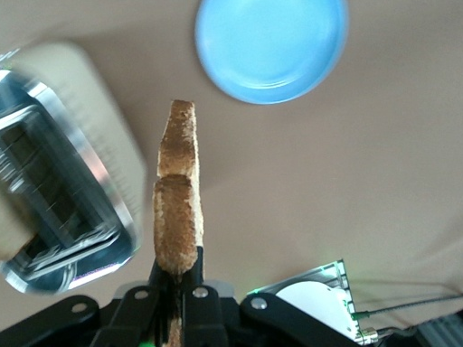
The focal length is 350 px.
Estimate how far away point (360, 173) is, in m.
0.592
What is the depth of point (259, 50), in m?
0.487
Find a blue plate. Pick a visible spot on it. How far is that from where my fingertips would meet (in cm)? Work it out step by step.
Where the fingertips would meet: at (180, 266), depth ≈ 16.4 cm
Blue plate: at (273, 17), depth ≈ 47.3 cm
Forward = object depth - fingertip depth = 47.3 - 16.4 = 30.9 cm
Right of the fingertips ≈ 10.6 cm
Down from the fingertips ≈ -21.9 cm
Straight-line distance = sqrt(forward^2 + right^2 + down^2) = sqrt(30.9^2 + 10.6^2 + (-21.9)^2) = 39.3 cm
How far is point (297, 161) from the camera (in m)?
0.569
